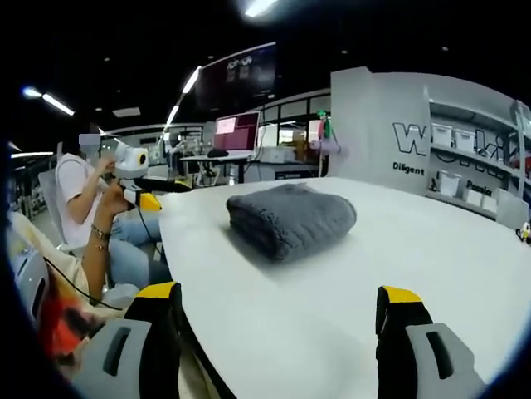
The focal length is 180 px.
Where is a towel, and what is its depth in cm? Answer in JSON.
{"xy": [290, 218], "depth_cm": 22.4}
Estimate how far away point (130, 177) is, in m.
0.264
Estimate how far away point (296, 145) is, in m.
2.946
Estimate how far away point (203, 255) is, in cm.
23.2
